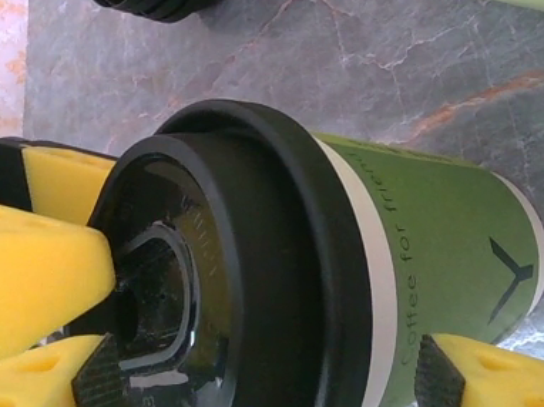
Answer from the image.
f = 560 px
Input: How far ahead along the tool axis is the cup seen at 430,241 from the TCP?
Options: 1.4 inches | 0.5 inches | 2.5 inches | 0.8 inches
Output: 1.4 inches
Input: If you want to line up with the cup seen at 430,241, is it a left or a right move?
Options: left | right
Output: right
